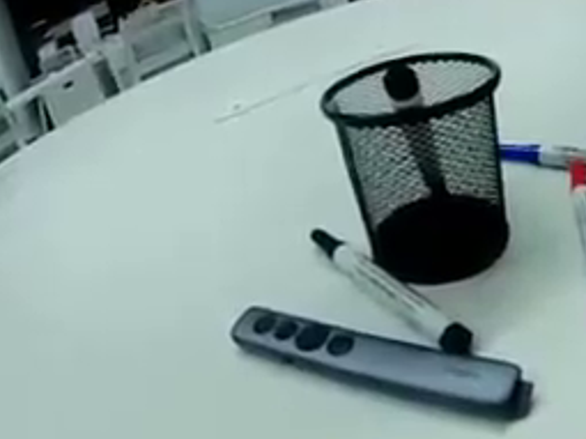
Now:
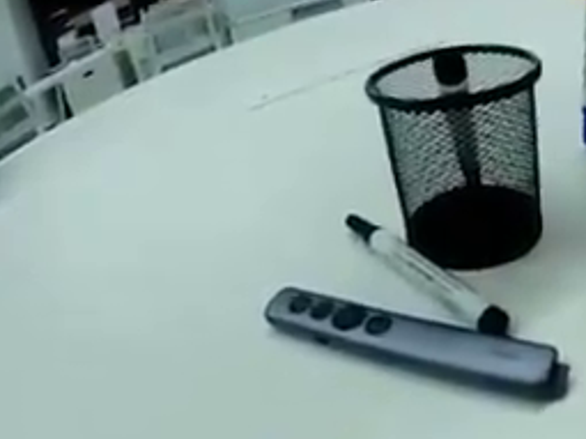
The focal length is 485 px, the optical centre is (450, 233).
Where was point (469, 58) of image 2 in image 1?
[426, 70]
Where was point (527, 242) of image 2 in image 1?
[493, 253]
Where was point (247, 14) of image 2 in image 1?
[225, 20]
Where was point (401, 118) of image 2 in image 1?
[356, 134]
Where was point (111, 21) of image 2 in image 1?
[90, 31]
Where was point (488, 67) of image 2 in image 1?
[446, 78]
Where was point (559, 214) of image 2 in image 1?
[526, 223]
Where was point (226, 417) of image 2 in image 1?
out of view
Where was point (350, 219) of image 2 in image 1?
[315, 234]
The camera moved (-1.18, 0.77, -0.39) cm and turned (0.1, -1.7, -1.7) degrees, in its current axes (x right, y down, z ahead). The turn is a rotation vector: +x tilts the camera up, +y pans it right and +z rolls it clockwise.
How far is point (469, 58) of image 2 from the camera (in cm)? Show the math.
Match in image 1: (426, 70)
Lens distortion: too large to triangulate
Depth ≈ 26.8 cm
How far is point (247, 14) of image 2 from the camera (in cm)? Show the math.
Match in image 1: (225, 20)
Lens distortion: too large to triangulate
Depth ≈ 119.8 cm
